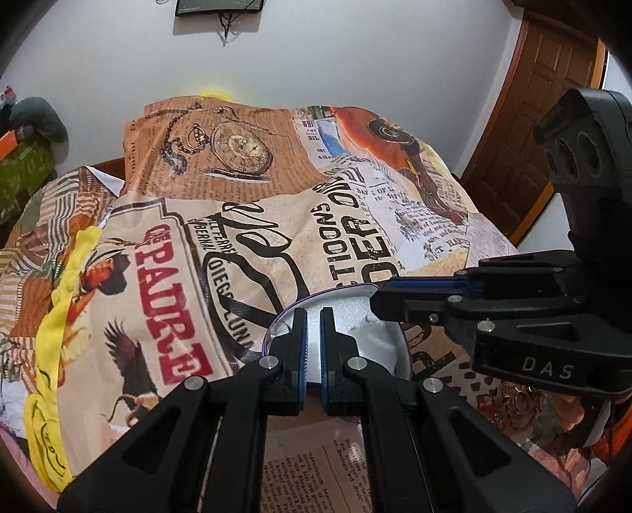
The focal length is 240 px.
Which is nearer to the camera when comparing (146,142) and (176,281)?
(176,281)

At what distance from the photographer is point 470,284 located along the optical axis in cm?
11.1

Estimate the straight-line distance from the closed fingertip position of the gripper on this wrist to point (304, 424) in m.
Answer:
0.08

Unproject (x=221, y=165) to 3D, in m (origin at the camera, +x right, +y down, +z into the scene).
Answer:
(-0.161, -0.150, 0.366)

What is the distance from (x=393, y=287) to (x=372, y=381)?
6.6 centimetres

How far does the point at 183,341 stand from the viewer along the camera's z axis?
0.15m

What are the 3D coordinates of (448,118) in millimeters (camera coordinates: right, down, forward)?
(1026, -1058, 1478)

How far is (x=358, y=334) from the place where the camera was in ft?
0.53

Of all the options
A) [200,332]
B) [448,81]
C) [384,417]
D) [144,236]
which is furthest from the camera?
[448,81]

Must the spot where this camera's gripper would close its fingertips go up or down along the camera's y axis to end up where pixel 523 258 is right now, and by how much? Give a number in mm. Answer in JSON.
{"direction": "up", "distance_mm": 32}

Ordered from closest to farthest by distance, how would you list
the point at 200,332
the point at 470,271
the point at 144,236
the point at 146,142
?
the point at 470,271 < the point at 200,332 < the point at 144,236 < the point at 146,142

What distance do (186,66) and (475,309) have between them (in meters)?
1.34

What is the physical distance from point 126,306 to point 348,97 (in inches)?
57.49

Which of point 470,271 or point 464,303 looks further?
point 470,271

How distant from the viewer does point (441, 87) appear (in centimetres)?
124.2

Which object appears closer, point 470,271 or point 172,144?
point 470,271

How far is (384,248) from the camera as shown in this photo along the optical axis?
24.8 centimetres

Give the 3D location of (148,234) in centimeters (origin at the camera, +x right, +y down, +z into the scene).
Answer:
(-22.1, -2.6, 26.2)

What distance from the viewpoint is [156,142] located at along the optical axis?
0.31 m

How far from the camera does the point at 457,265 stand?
224mm

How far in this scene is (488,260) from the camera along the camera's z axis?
12.9 centimetres

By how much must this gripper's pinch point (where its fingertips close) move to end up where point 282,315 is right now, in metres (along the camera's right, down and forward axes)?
(-0.023, 0.006, 0.025)

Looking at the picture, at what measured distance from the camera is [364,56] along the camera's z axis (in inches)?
39.45

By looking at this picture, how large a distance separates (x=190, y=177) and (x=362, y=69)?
1.27 m

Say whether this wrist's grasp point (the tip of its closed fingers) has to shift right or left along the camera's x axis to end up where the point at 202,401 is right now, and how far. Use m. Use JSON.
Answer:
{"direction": "left", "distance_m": 0.035}

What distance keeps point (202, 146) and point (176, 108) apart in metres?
0.12

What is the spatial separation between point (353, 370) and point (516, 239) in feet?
5.01
